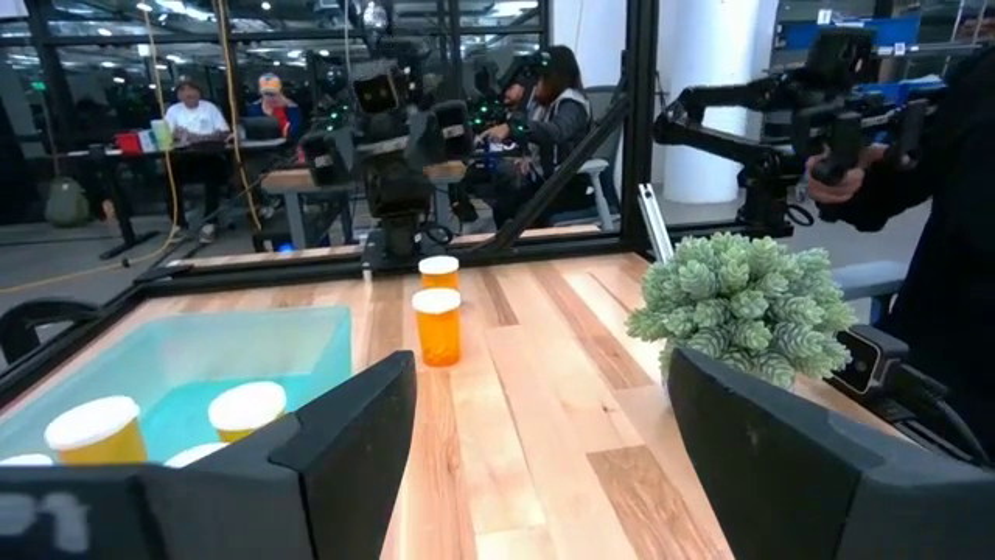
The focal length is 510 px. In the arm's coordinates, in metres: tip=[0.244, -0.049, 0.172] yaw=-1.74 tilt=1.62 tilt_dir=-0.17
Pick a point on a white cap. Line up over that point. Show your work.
White cap: at (98, 419)
Where the gripper would land: below the picture
Offset right in the picture ≈ -0.264 m
Offset up in the picture ≈ 0.170 m
Picture right, in the arm's axes = (cos(yaw), sin(yaw)) = (cos(-1.74), sin(-1.74)) = (-0.168, -0.986)
Picture up, in the arm's axes = (-sin(yaw), cos(yaw)) = (0.986, -0.168)
Move = offset right × picture right + offset up × picture up = -0.264 × (-0.168, -0.986) + 0.170 × (0.986, -0.168) = (0.212, 0.232) m
Goal = tip + move = (0.244, -0.049) + (0.212, 0.232) = (0.456, 0.183) m
Length of the move = √(0.212² + 0.232²) = 0.314 m
Lined up before moving (within 0.02 m)? 0.314 ≥ 0.02, so no
